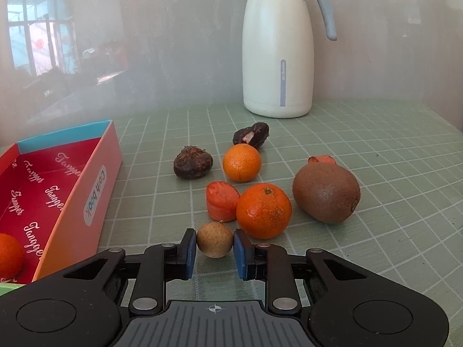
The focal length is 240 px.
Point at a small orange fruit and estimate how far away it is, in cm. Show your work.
Pixel: (241, 160)
Opposite edges: (222, 162), (261, 162)
Apparent size = 261 - 222 = 39 px
Physical size ≈ 3.7 cm
Depth = focal length · physical size / apparent size = 240 · 3.7 / 39 = 22.8 cm
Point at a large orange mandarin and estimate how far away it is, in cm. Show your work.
Pixel: (264, 208)
Opposite edges: (245, 191), (282, 230)
Apparent size = √((282 - 245)² + (230 - 191)²) = 54 px
Physical size ≈ 3.8 cm
Depth = focal length · physical size / apparent size = 240 · 3.8 / 54 = 16.9 cm
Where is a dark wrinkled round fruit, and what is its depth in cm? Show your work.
Pixel: (193, 163)
Opposite edges: (183, 178), (202, 149)
Apparent size = √((202 - 183)² + (178 - 149)²) = 35 px
Physical size ≈ 3.6 cm
Depth = focal length · physical size / apparent size = 240 · 3.6 / 35 = 24.7 cm
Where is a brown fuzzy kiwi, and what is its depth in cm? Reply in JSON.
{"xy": [326, 191], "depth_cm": 16.1}
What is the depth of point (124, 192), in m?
0.23
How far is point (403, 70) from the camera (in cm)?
43.5
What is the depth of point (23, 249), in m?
0.16
